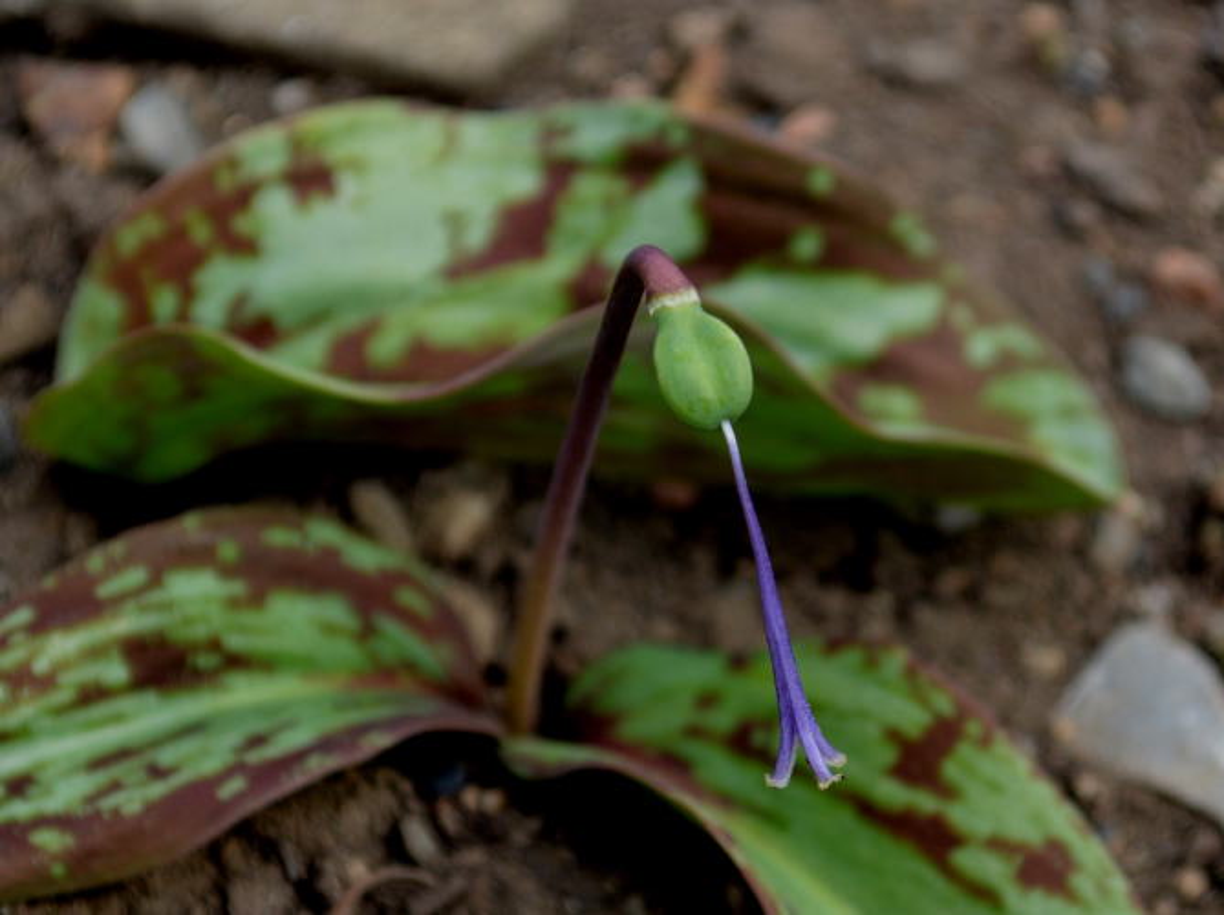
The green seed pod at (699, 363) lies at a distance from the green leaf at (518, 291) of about 0.06 metres.
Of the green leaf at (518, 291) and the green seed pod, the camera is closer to the green seed pod.
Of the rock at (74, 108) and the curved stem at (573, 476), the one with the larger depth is the rock.
